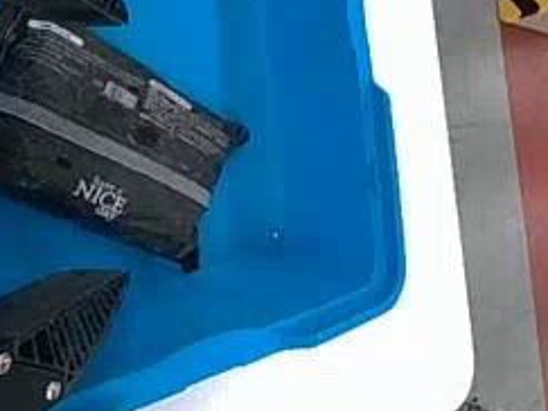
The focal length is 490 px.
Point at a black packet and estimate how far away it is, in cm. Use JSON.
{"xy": [75, 136], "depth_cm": 20.0}
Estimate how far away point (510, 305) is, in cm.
202.0
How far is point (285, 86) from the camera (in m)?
0.299
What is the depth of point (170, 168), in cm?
22.4
